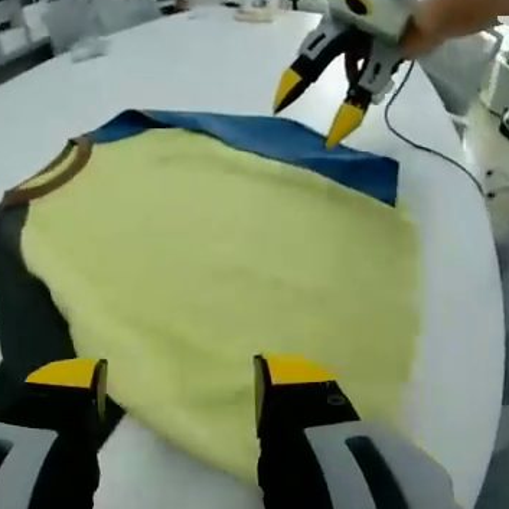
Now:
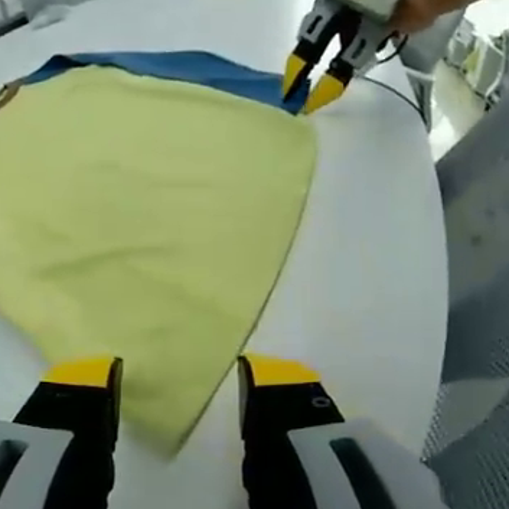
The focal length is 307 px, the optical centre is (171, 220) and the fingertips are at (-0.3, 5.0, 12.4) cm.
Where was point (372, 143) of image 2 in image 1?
[437, 216]
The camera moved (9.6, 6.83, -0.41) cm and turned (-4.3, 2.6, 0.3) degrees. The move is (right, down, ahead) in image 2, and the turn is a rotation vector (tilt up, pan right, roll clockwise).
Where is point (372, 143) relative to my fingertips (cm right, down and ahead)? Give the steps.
Same point in image 1: (437, 216)
Lens distortion: too large to triangulate
Estimated depth ≈ 24.0 cm
Right of the camera ≈ 19.1 cm
Down from the camera ≈ -7.3 cm
Offset = (right, down, depth) − fingertips = (19.1, -7.3, 24.0) − (-0.3, 5.0, 12.4) = (19.4, -12.3, 11.6) cm
Between the fingers? no
